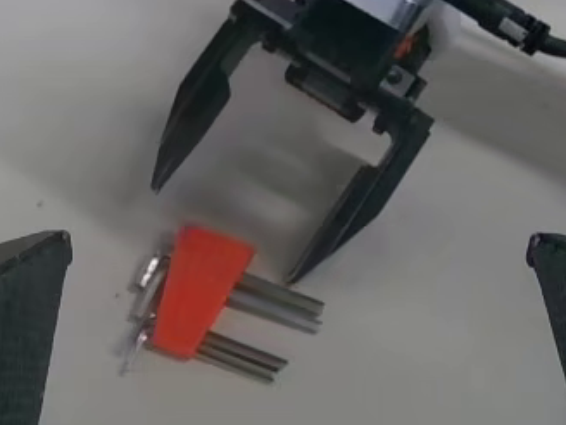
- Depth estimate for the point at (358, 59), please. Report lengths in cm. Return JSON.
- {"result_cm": 22.1}
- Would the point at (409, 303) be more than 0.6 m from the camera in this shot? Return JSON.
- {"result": false}
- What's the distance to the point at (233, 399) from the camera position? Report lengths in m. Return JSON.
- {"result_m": 0.222}
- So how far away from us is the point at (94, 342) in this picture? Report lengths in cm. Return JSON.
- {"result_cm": 22.4}
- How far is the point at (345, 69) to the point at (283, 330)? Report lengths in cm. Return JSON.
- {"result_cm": 9.1}
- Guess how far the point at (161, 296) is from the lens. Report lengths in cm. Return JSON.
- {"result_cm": 23.0}
